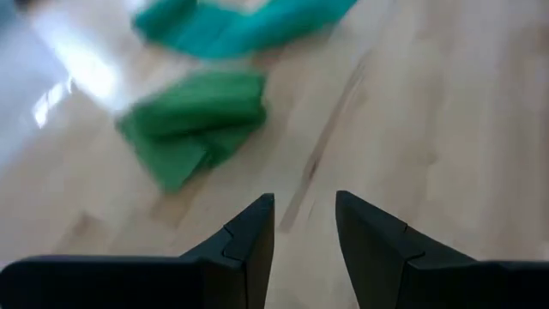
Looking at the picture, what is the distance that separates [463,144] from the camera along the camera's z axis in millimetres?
261

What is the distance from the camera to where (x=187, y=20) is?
1.200 ft

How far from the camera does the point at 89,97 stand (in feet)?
1.038

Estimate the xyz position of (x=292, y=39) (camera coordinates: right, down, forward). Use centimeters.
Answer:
(2.1, -14.6, 34.5)

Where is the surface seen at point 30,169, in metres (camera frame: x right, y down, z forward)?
(-0.244, 0.013, 0.273)

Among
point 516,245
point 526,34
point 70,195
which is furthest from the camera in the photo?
point 526,34

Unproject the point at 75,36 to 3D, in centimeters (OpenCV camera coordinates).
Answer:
(-27.3, -16.4, 37.3)

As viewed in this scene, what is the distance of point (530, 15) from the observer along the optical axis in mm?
340

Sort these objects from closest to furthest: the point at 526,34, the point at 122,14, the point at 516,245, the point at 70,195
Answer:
1. the point at 516,245
2. the point at 70,195
3. the point at 526,34
4. the point at 122,14

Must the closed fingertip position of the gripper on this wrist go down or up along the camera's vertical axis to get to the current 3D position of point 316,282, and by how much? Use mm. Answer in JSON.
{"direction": "down", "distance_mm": 77}

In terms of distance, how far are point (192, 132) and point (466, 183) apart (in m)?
0.249

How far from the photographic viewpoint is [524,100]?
280 mm

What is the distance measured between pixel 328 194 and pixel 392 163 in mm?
67

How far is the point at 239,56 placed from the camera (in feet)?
1.104

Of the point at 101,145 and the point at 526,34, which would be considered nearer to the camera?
the point at 101,145

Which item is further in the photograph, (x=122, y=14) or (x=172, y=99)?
(x=122, y=14)

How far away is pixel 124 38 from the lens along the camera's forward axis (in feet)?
1.200

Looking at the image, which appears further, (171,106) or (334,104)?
(334,104)

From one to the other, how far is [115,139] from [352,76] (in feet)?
0.864

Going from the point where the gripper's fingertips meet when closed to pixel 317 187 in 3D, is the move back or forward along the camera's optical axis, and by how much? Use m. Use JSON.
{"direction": "forward", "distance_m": 0.139}

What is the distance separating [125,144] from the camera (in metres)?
0.282

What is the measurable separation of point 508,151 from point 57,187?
425 mm

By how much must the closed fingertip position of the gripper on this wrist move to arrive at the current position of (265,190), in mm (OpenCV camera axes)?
(-20, 11, 140)

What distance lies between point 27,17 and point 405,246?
1.838 feet

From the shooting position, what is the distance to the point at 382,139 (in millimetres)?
269

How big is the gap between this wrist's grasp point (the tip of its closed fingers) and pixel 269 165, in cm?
15.3

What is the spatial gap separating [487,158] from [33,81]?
19.82 inches
